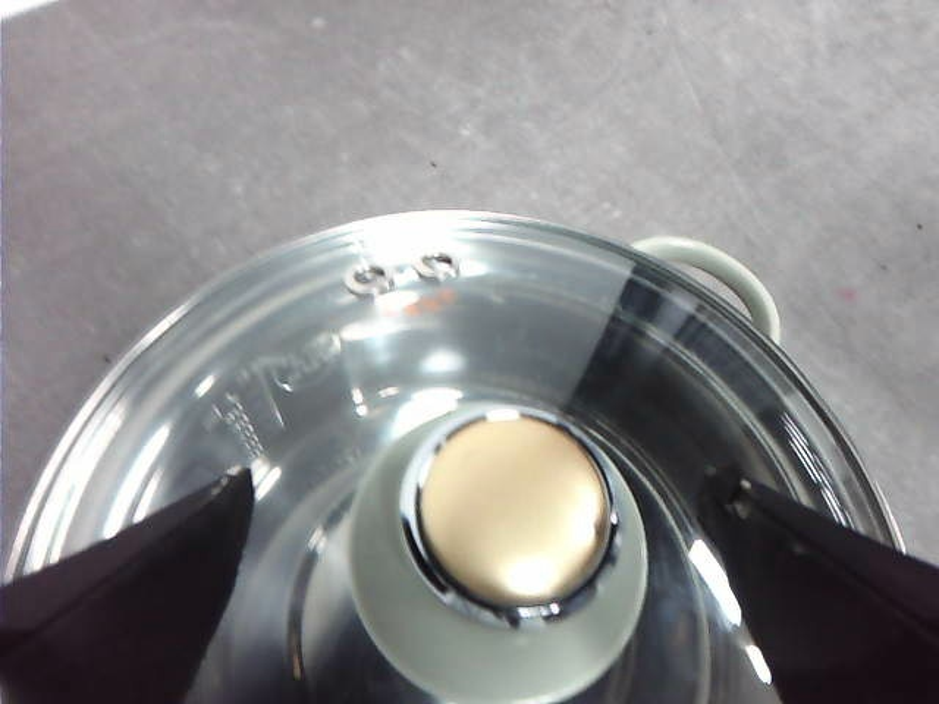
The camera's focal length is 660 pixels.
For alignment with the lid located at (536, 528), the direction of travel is right.
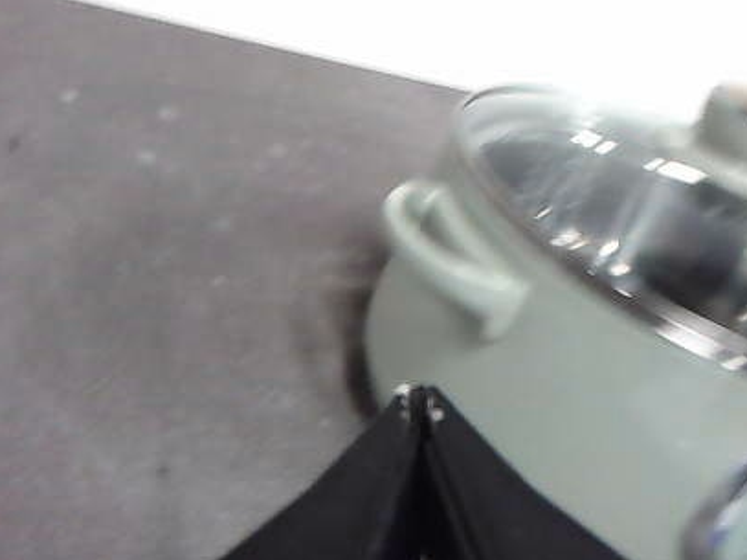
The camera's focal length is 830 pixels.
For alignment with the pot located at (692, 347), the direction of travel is right.
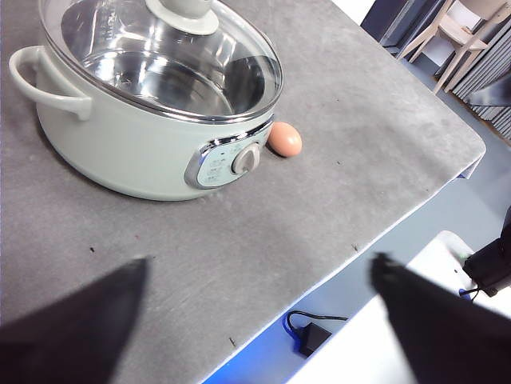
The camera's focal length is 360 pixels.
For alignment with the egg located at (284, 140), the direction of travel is right.
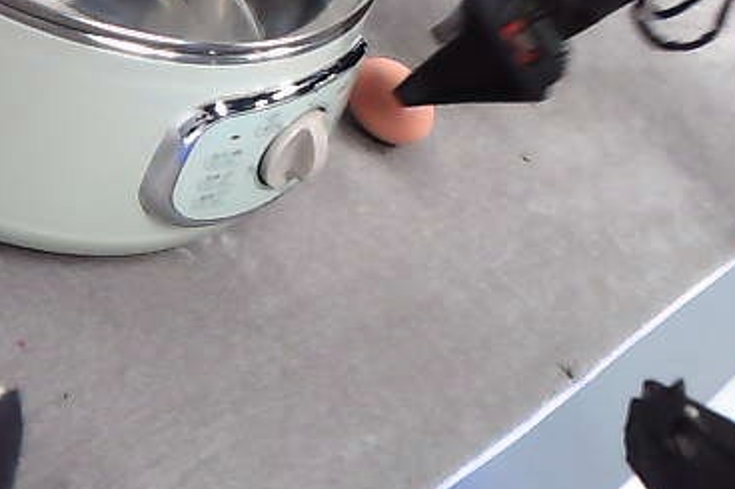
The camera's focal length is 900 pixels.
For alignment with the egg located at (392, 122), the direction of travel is right.
